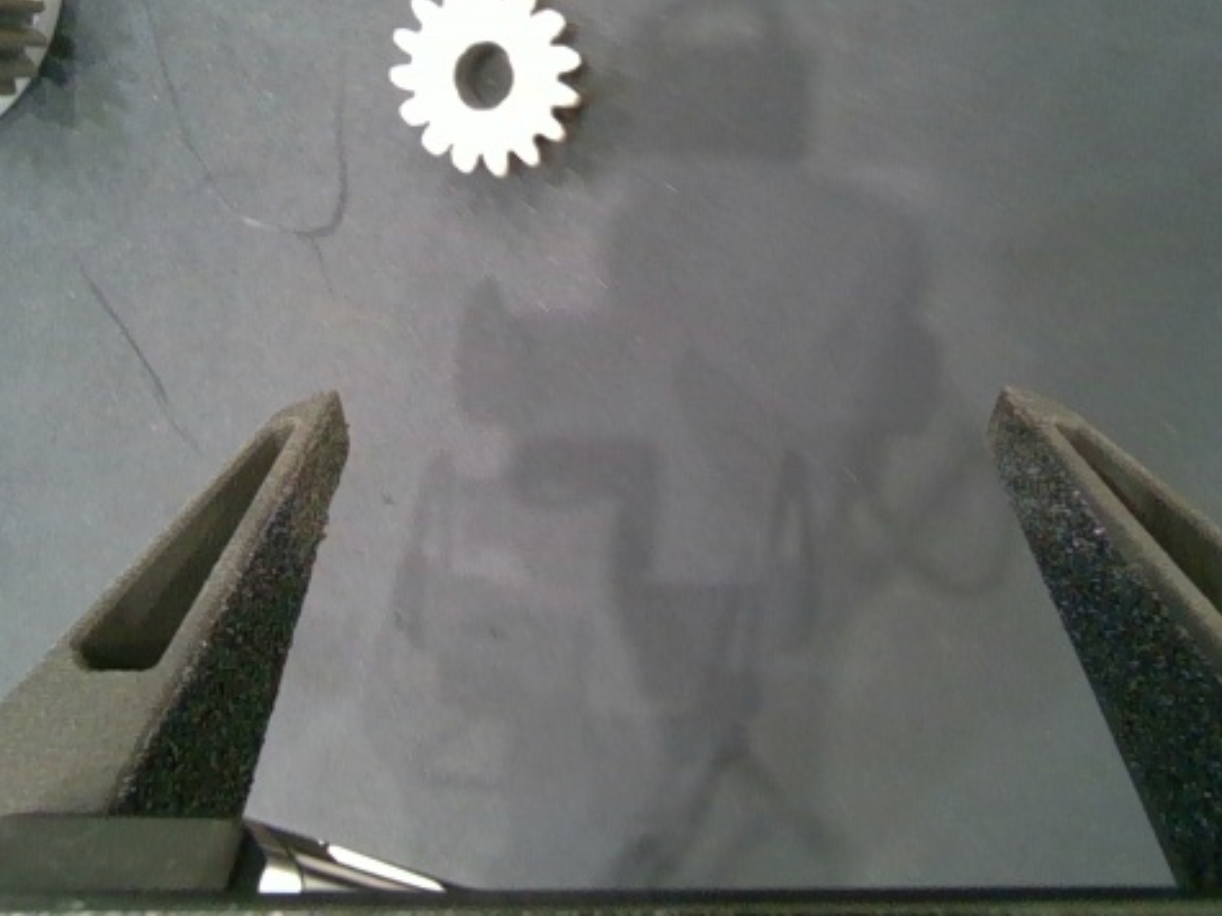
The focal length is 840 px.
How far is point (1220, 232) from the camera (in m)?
0.204
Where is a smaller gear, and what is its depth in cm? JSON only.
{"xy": [513, 37], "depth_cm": 18.7}
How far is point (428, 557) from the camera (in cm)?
26.7
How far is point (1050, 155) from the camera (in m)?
0.201
